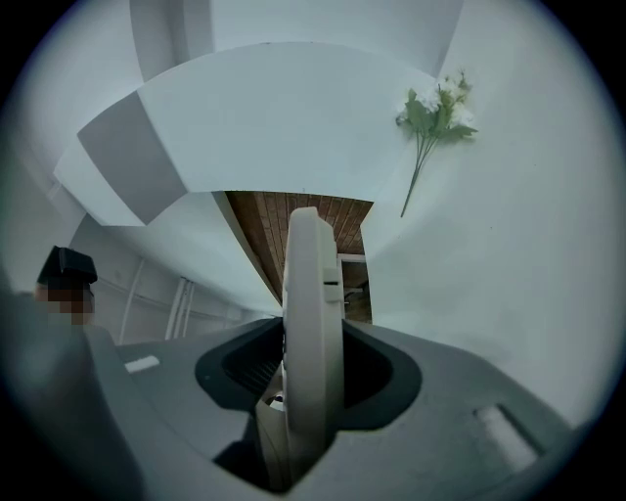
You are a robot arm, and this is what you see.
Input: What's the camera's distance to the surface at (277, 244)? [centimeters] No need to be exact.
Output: 113cm
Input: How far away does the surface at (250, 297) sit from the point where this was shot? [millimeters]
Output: 2395mm
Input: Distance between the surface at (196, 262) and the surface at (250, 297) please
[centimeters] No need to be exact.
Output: 142cm
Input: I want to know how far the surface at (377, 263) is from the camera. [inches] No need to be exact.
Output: 18in
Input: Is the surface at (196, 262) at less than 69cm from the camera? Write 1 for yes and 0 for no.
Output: 0
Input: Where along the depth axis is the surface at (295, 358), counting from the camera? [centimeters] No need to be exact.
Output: 7cm
